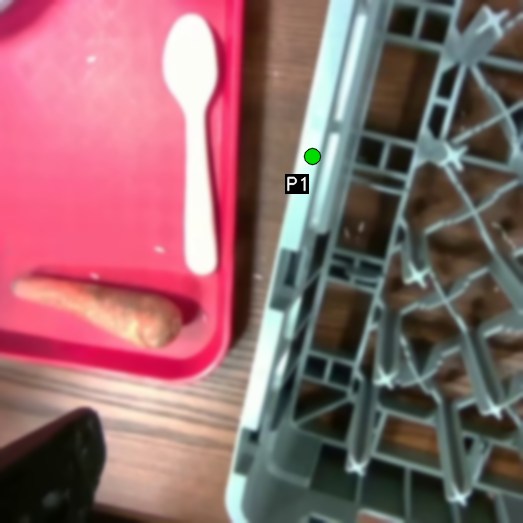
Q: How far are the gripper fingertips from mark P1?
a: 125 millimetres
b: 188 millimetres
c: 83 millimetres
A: a
